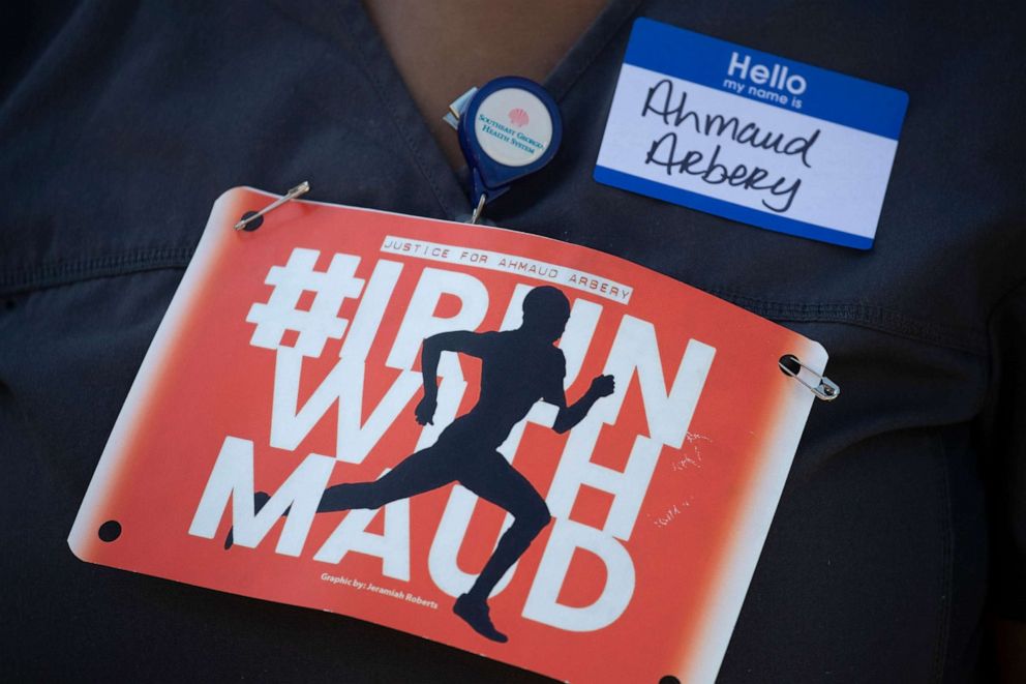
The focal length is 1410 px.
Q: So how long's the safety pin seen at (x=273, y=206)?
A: About 2.7 cm, I think.
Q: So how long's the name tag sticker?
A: About 8.8 cm, I think.
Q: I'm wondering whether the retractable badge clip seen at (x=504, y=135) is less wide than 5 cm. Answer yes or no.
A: yes
